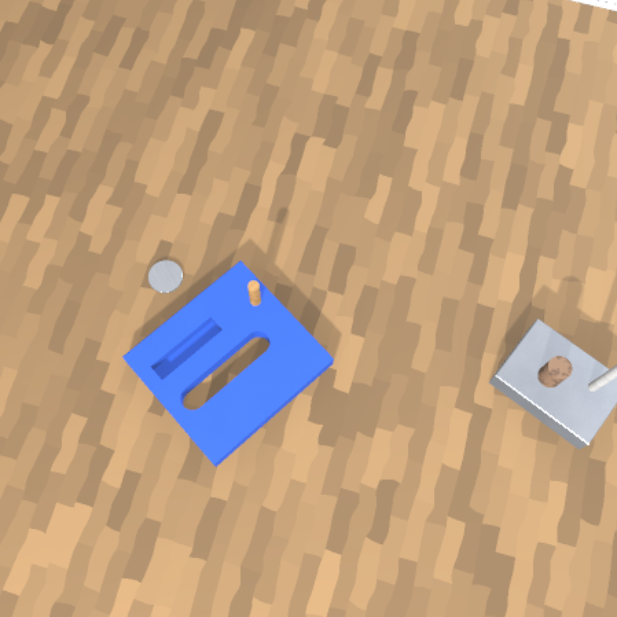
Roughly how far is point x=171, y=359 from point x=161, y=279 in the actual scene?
5.2 cm
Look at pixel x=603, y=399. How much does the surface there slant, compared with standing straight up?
90°
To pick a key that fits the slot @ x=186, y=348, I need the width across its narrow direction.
1.1 cm
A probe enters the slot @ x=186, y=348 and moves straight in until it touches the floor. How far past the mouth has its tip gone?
0.8 cm
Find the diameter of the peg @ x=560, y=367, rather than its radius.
1.3 cm
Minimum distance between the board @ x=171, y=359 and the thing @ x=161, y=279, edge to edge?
1.6 cm
